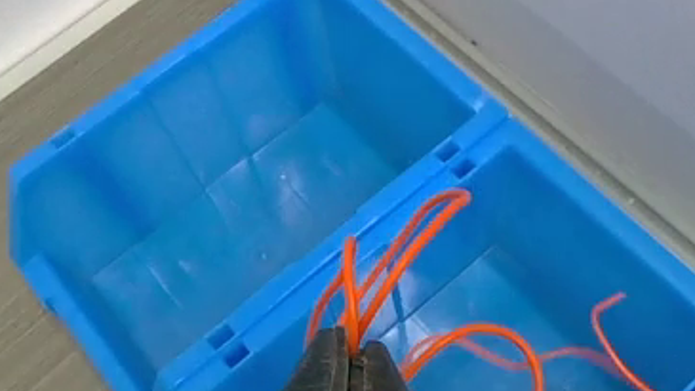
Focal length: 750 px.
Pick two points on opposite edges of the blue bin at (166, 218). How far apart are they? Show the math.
Physical size ≈ 24.3 cm
Edges: (58, 314), (427, 43)
Size in the image = √((427 - 58)² + (314 - 43)²) = 458 px
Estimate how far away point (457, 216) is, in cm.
37.9
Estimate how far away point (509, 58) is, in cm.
53.6
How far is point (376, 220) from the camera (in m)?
0.34
